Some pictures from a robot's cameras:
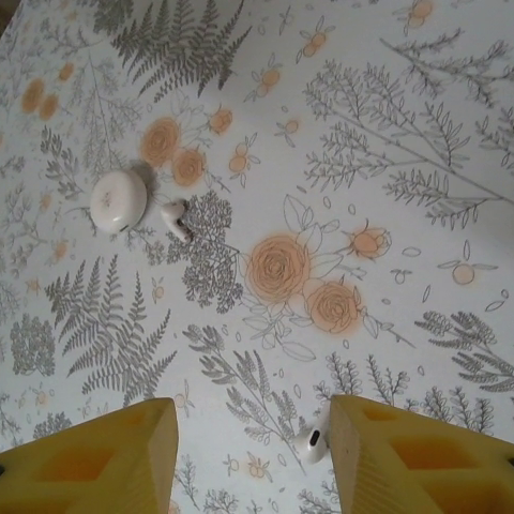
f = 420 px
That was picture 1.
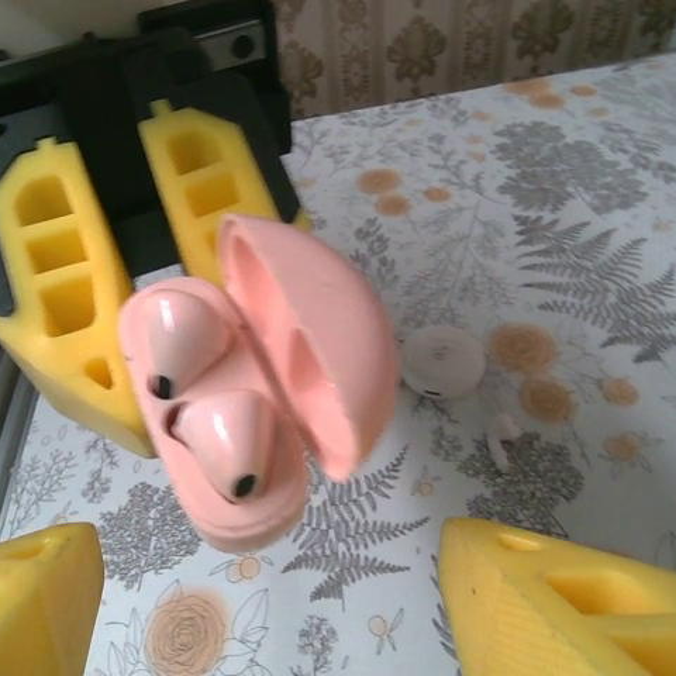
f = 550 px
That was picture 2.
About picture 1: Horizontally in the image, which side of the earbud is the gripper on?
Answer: right
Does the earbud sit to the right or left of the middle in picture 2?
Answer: left
